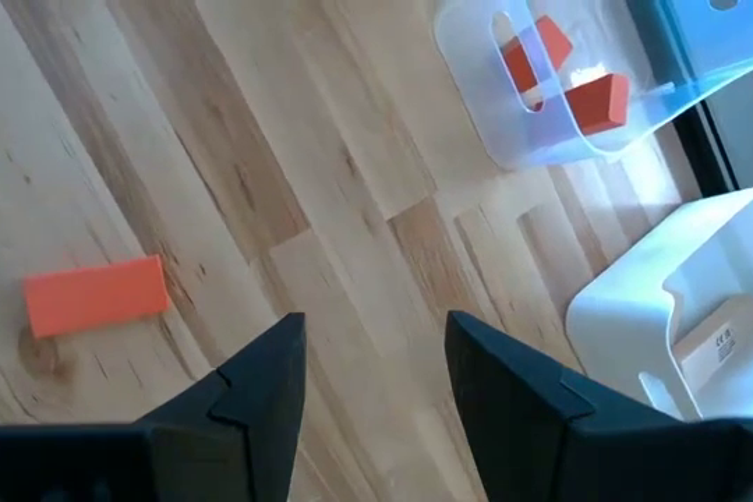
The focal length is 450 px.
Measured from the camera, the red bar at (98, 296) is 21.8 cm away.
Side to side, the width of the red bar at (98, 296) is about 2.8 cm.
